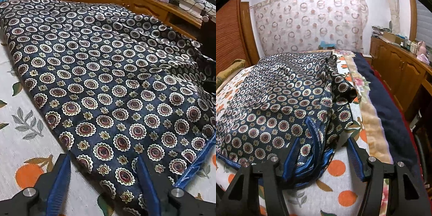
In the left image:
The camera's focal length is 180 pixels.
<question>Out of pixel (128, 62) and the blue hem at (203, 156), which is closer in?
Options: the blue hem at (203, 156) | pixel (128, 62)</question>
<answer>the blue hem at (203, 156)</answer>
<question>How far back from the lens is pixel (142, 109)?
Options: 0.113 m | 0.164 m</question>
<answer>0.164 m</answer>
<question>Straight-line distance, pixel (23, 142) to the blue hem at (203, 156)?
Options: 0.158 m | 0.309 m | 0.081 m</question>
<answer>0.158 m</answer>
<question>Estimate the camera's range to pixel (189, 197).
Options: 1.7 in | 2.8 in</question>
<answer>2.8 in</answer>
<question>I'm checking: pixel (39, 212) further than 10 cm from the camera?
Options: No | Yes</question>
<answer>No</answer>
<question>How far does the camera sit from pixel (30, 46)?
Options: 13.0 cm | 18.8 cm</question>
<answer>18.8 cm</answer>
